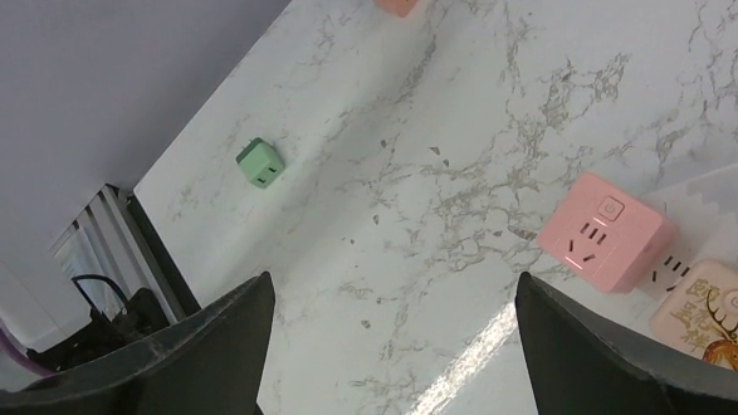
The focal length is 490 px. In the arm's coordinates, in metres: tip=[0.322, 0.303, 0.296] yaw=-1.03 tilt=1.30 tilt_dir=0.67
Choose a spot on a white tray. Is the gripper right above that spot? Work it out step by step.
White tray: at (736, 186)
Where the gripper would land: (546, 373)
Offset right in the image ≈ 0.147 m
Offset up in the image ≈ 0.107 m
Image right, in the arm's axes = (cos(yaw), sin(yaw)) = (cos(-1.03), sin(-1.03)) = (0.515, -0.857)
Image up, in the arm's axes = (-sin(yaw), cos(yaw)) = (0.857, 0.515)
Move = offset right * image right + offset up * image up = 0.147 * (0.515, -0.857) + 0.107 * (0.857, 0.515) = (0.167, -0.071) m
Goal = tip + move = (0.322, 0.303) + (0.167, -0.071) = (0.489, 0.232) m
Length of the move = sqrt(0.167^2 + (-0.071)^2) = 0.181 m
Lined up (within 0.02 m)? 0.181 >= 0.02, so no
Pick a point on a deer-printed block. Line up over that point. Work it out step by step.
Deer-printed block: at (717, 317)
Where the gripper would land: (546, 373)
Offset right in the image ≈ 0.110 m
Offset up in the image ≈ 0.014 m
Image right, in the arm's axes = (cos(yaw), sin(yaw)) = (cos(-1.03), sin(-1.03)) = (0.515, -0.857)
Image up, in the arm's axes = (-sin(yaw), cos(yaw)) = (0.857, 0.515)
Move = offset right * image right + offset up * image up = 0.110 * (0.515, -0.857) + 0.014 * (0.857, 0.515) = (0.069, -0.087) m
Goal = tip + move = (0.322, 0.303) + (0.069, -0.087) = (0.391, 0.216) m
Length of the move = sqrt(0.069^2 + (-0.087)^2) = 0.111 m
Lined up before moving (within 0.02 m)? 0.111 >= 0.02, so no
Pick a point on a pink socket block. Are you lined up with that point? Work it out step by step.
Pink socket block: at (602, 233)
Where the gripper would land: (546, 373)
Offset right in the image ≈ 0.060 m
Offset up in the image ≈ 0.073 m
Image right, in the arm's axes = (cos(yaw), sin(yaw)) = (cos(-1.03), sin(-1.03)) = (0.515, -0.857)
Image up, in the arm's axes = (-sin(yaw), cos(yaw)) = (0.857, 0.515)
Move = offset right * image right + offset up * image up = 0.060 * (0.515, -0.857) + 0.073 * (0.857, 0.515) = (0.093, -0.014) m
Goal = tip + move = (0.322, 0.303) + (0.093, -0.014) = (0.415, 0.289) m
Length of the move = sqrt(0.093^2 + (-0.014)^2) = 0.094 m
Lined up (within 0.02 m)? 0.094 >= 0.02, so no
